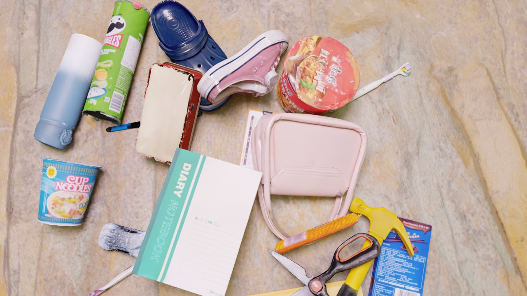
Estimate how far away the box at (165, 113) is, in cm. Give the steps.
Opposite edges: (178, 64), (158, 161)
Physical size across the view ≈ 17.5 cm
Apparent size = √((178 − 158)² + (161 − 64)²) = 99 px
Focal length ≈ 380 px
Depth = focal length × physical size ÷ apparent size = 380 × 17.5 ÷ 99 = 67.2 cm
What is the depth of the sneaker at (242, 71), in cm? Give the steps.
Opposite edges: (201, 95), (287, 38)
Physical size across the view ≈ 18.9 cm
Apparent size = √((287 − 201)² + (95 − 38)²) = 103 px
Depth = focal length × physical size ÷ apparent size = 380 × 18.9 ÷ 103 = 69.7 cm
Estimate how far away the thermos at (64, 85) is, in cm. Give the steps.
Opposite edges: (89, 36), (50, 146)
Physical size across the view ≈ 22.2 cm
Apparent size = √((89 − 50)² + (146 − 36)²) = 117 px
Depth = focal length × physical size ÷ apparent size = 380 × 22.2 ÷ 117 = 72.1 cm
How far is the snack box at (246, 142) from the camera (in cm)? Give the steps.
Opposite edges: (263, 110), (240, 166)
Physical size across the view ≈ 11.4 cm
Apparent size = √((263 − 240)² + (166 − 110)²) = 61 px
Depth = focal length × physical size ÷ apparent size = 380 × 11.4 ÷ 61 = 71.0 cm
